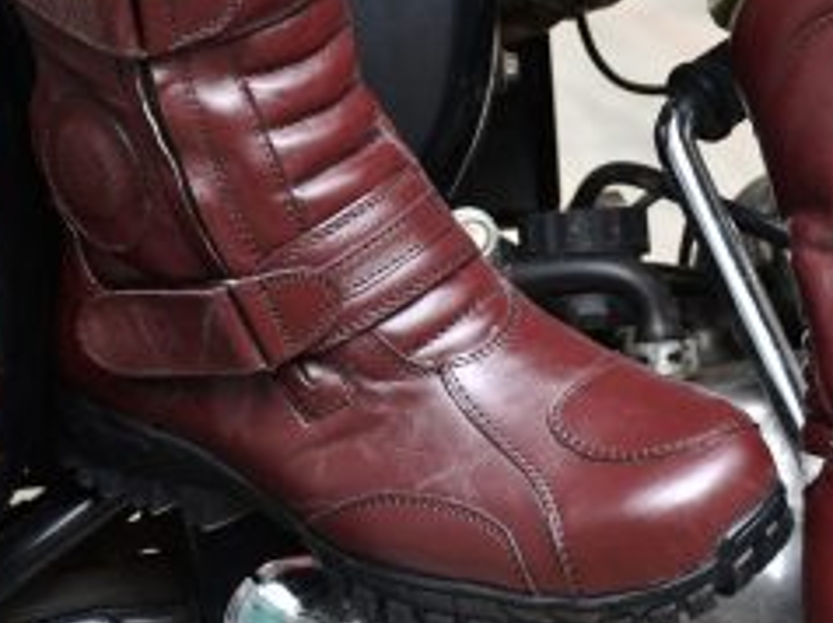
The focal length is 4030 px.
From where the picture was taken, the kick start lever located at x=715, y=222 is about 1.40 m away.
